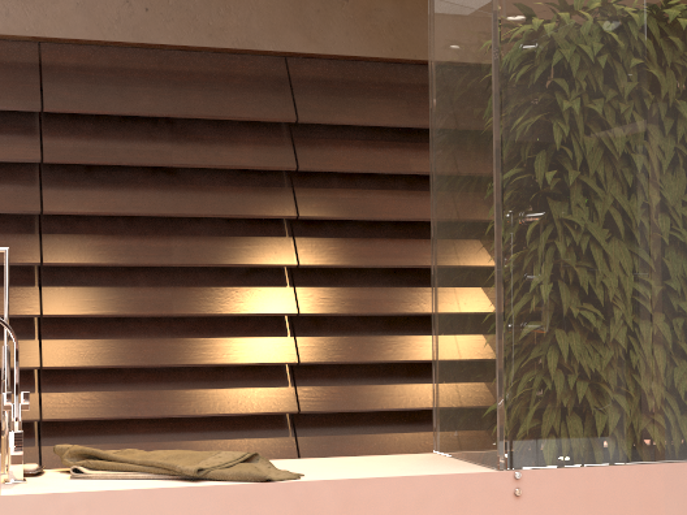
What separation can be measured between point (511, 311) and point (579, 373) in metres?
0.22

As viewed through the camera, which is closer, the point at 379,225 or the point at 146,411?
the point at 146,411

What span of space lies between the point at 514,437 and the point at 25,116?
2473 mm

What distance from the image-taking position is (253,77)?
457 cm

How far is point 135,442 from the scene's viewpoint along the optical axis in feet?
14.1

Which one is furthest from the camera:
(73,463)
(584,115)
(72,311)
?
(72,311)

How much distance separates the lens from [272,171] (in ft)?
15.0

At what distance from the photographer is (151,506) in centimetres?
231

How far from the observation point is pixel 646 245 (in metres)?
2.72

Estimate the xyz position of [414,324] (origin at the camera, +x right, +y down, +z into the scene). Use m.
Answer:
(0.29, 0.27, 4.72)

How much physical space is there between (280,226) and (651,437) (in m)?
2.16

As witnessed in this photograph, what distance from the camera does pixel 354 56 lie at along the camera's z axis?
470 centimetres

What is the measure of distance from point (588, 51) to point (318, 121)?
1.97 metres

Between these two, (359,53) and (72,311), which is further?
(359,53)

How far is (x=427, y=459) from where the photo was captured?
2773 millimetres

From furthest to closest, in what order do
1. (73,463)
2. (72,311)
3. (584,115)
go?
(72,311) > (584,115) > (73,463)

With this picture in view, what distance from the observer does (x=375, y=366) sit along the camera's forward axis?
467cm

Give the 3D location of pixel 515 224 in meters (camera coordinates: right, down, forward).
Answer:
(0.39, -0.07, 2.61)

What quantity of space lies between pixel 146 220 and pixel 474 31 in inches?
79.9

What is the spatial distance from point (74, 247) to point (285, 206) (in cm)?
83

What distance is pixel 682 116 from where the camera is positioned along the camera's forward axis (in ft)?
9.10

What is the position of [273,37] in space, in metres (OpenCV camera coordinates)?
(-0.28, -0.88, 4.58)

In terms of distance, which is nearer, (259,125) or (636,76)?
(636,76)
